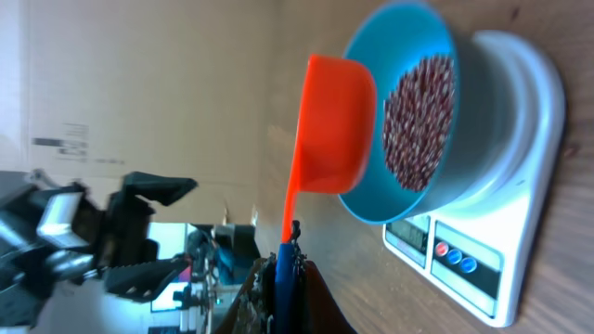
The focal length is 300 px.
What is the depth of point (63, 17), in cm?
75.4
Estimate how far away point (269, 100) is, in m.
0.989
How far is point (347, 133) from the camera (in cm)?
11.6
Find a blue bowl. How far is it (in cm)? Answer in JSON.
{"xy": [405, 35], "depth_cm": 25.0}
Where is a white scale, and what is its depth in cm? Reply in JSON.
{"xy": [465, 244], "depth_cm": 24.5}
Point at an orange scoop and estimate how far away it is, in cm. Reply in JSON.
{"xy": [337, 111], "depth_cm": 11.5}
